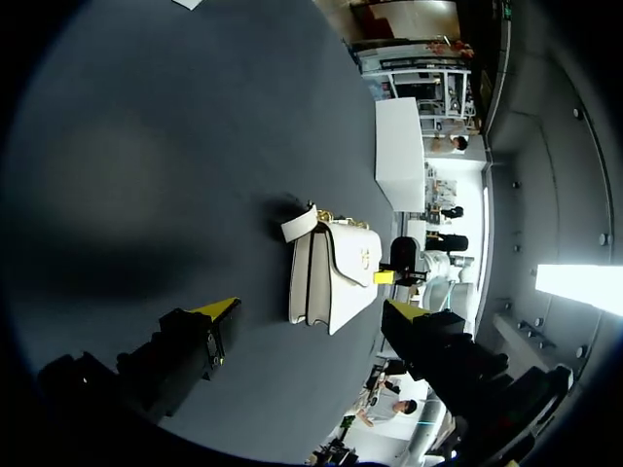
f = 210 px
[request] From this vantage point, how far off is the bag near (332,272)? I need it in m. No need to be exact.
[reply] 0.22 meters
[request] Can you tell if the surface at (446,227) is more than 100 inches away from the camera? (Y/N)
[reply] Y
